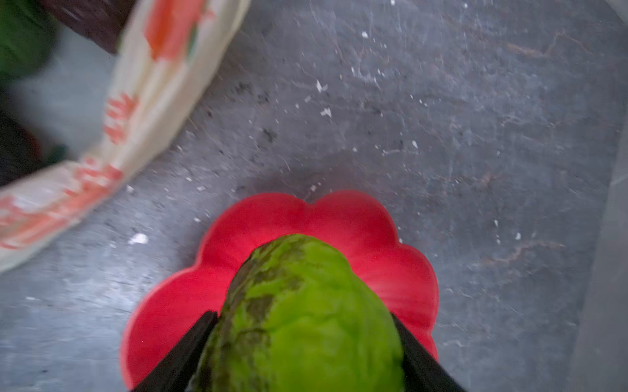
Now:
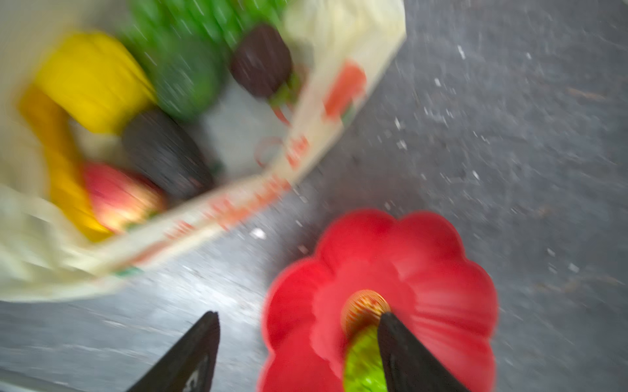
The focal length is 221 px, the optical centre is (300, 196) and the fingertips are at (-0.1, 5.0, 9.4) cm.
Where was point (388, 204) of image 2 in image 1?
[314, 185]
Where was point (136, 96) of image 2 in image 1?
out of view
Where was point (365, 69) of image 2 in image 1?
out of view
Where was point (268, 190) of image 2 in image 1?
[81, 180]
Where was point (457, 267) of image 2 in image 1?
[392, 253]
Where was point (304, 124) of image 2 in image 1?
[126, 75]
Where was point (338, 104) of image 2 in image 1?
[170, 34]
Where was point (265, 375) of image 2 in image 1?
out of view
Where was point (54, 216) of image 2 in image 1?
out of view
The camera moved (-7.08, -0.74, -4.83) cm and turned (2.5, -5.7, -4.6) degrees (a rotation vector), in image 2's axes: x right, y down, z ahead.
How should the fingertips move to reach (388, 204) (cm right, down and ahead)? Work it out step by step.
Match in image 1: (314, 185)
Lens distortion: small
With the camera's turn undone = (314, 185) rotated by (-2.5, 5.7, 4.6) degrees = (337, 197)
Parallax in x = 337 − 388 = -51 px
Pixels from centre = 337 − 300 = 37 px
Depth = (focal length × move right − pixels from centre × move ahead) ÷ parallax = (221 × (-7.08) − 37 × (-4.83)) ÷ (-51) = (-1564.68 − (-178.71)) ÷ (-51) = -1385.97 ÷ (-51) = 27.2 cm
Right of the camera = (x − centre x) × depth ÷ focal length = (388 − 300) × 27.2 ÷ 221 = 10.8 cm
Down from the camera = (y − centre y) × depth ÷ focal length = (204 − 196) × 27.2 ÷ 221 = 1.0 cm
From the fingertips = (right, down, depth) − fingertips = (10.8, 1.0, 27.2) − (-0.1, 5.0, 9.4) = (10.9, -4.0, 17.8) cm
Would closing now pinch that exact spot? no
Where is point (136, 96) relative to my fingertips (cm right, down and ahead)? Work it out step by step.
Match in image 1: out of view, so can't triangulate
Estimated depth ≈ 18.8 cm
Right of the camera ≈ -14.0 cm
Down from the camera ≈ -8.0 cm
From the fingertips = (right, down, depth) − fingertips = (-14.0, -8.0, 18.8) − (-0.1, 5.0, 9.4) = (-13.9, -13.0, 9.4) cm
Would closing now pinch that exact spot? no
